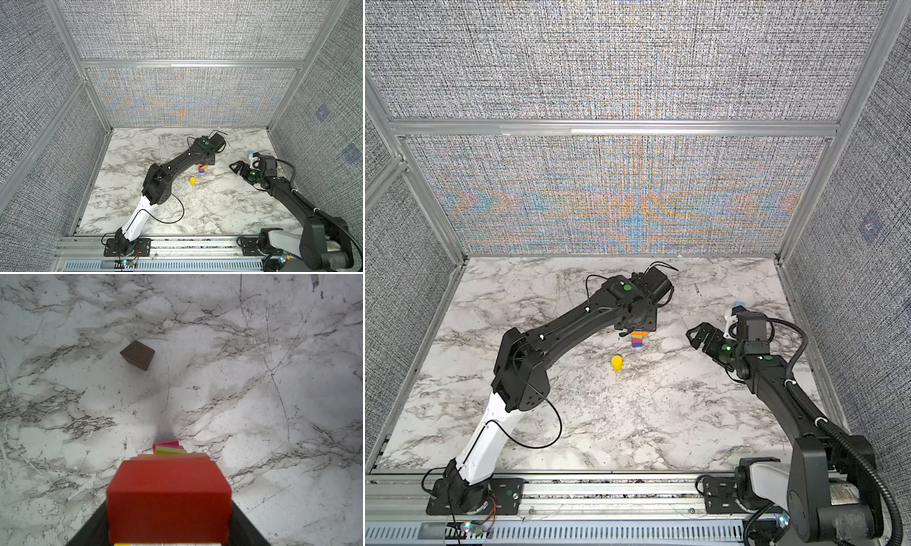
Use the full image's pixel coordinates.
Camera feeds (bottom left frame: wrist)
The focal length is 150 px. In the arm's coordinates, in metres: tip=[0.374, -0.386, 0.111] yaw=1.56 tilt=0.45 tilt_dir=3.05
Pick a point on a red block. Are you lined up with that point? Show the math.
Red block: at (168, 481)
Going straight down, the gripper lands at: (166, 501)
Gap right in the picture: about 0.000 m
Gap up in the picture: about 0.019 m
Picture right, in the arm's axes = (cos(yaw), sin(yaw)) = (cos(1.56), sin(1.56)) = (0.011, 1.000)
Picture up, in the arm's axes = (-sin(yaw), cos(yaw)) = (-1.000, 0.011)
Move = gap right * picture right + gap up * picture up = 0.000 * (0.011, 1.000) + 0.019 * (-1.000, 0.011) = (-0.019, 0.000) m
Target = tip + move = (0.374, -0.386) + (-0.019, 0.000) = (0.355, -0.386) m
Distance to move = sqrt((-0.019)^2 + 0.000^2) = 0.019 m
Lined up (within 0.02 m)? 0.019 < 0.02, so yes
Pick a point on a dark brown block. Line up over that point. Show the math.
Dark brown block: at (137, 354)
Going straight down, the gripper lands at: (166, 501)
Gap right in the picture: about -0.030 m
Gap up in the picture: about 0.114 m
Picture right, in the arm's axes = (cos(yaw), sin(yaw)) = (cos(1.56), sin(1.56)) = (0.011, 1.000)
Picture up, in the arm's axes = (-sin(yaw), cos(yaw)) = (-1.000, 0.011)
Move = gap right * picture right + gap up * picture up = -0.030 * (0.011, 1.000) + 0.114 * (-1.000, 0.011) = (-0.114, -0.029) m
Target = tip + move = (0.374, -0.386) + (-0.114, -0.029) = (0.260, -0.415) m
Distance to move = sqrt((-0.114)^2 + (-0.029)^2) = 0.118 m
Lined up already (within 0.02 m)? 0.118 >= 0.02, so no
